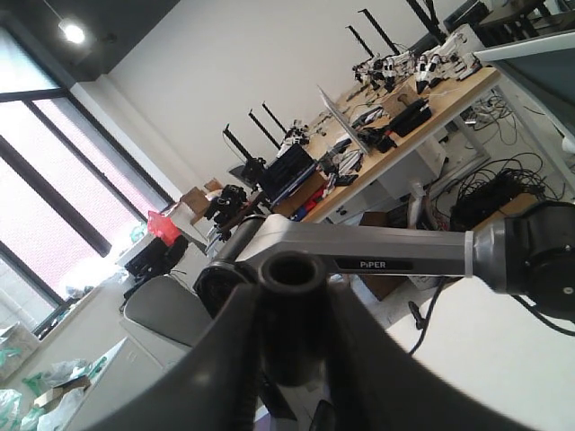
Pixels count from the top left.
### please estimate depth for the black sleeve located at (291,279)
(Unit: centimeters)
11.5 centimeters

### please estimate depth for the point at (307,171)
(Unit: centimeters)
207.0 centimeters

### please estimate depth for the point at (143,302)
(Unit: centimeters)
162.5 centimeters

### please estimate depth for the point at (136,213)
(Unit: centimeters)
468.7 centimeters

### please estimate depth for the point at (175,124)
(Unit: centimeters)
562.3 centimeters

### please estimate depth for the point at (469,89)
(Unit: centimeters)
179.8 centimeters

